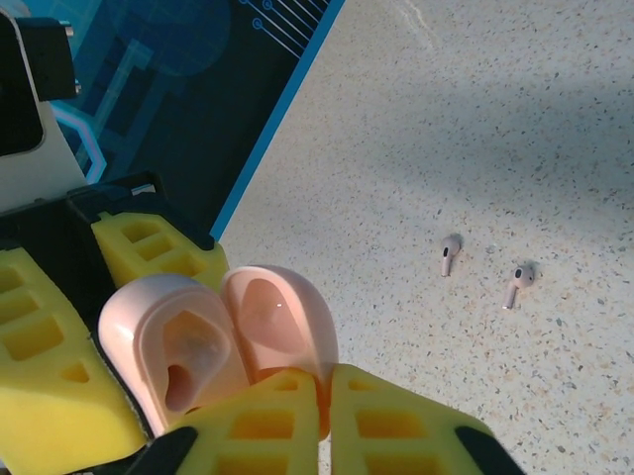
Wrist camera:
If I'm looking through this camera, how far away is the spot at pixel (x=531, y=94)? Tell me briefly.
32.1 cm.
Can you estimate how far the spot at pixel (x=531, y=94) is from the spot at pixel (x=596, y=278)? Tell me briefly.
Close to 16.7 cm.
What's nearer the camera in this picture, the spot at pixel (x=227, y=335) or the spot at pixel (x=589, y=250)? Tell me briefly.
The nearer one is the spot at pixel (x=227, y=335).
